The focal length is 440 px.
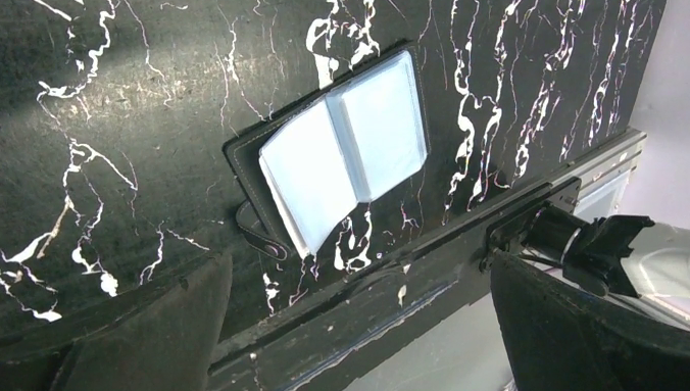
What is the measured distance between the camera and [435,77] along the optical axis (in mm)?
354

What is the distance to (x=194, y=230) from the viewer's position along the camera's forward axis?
0.926 feet

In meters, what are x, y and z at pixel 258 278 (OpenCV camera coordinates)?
(-0.064, 0.062, 0.330)

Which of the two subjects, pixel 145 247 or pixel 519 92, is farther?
pixel 519 92

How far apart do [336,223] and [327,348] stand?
5.95 inches

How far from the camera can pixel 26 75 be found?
20.1cm

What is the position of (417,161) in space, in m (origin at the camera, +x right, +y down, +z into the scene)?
(0.060, -0.027, 0.361)

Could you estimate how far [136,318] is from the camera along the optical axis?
0.091 m

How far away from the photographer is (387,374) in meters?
0.506

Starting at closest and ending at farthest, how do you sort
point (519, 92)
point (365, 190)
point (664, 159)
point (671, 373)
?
point (671, 373)
point (365, 190)
point (519, 92)
point (664, 159)

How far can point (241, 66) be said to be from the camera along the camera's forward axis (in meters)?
0.257

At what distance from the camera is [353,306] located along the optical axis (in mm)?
421

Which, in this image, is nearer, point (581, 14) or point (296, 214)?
point (296, 214)

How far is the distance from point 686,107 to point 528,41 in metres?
0.396

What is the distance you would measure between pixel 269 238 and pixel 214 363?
113 millimetres

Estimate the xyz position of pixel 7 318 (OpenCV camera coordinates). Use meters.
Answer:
(-0.178, 0.065, 0.237)

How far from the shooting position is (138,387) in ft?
0.297

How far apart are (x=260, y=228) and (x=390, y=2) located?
0.178m

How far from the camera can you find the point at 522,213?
53.3cm

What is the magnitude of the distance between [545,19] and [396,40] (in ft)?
0.617

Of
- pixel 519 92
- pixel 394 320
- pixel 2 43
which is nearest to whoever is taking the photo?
pixel 2 43

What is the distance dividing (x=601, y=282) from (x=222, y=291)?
455 millimetres

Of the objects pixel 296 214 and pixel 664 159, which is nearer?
pixel 296 214
